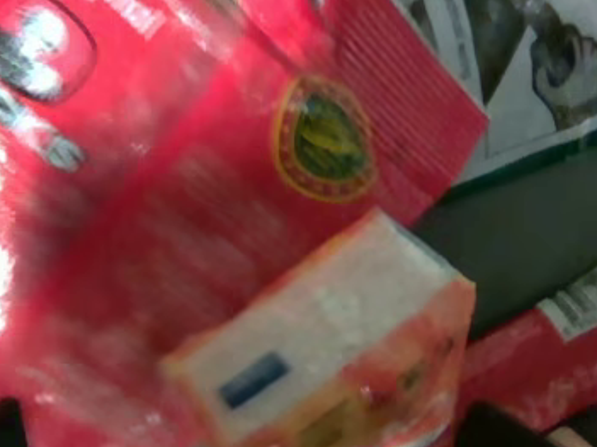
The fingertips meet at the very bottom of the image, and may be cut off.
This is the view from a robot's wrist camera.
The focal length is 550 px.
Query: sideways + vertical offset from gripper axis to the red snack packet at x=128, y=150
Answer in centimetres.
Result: Left: 2.0 centimetres, then up: 4.1 centimetres.
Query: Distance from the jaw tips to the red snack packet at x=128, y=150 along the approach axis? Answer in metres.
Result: About 0.030 metres.
